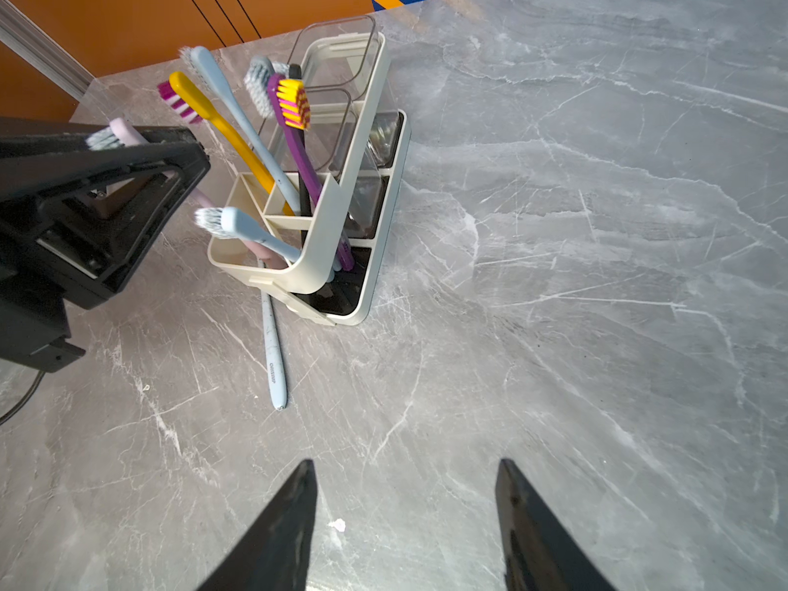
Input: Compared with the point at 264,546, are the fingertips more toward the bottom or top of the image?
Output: top
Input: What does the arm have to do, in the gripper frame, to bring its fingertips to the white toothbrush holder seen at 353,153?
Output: left: 4.2 centimetres / up: 6.0 centimetres / forward: 20.9 centimetres
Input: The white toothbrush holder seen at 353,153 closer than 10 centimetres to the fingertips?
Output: no
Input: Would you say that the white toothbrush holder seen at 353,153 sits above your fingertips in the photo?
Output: yes
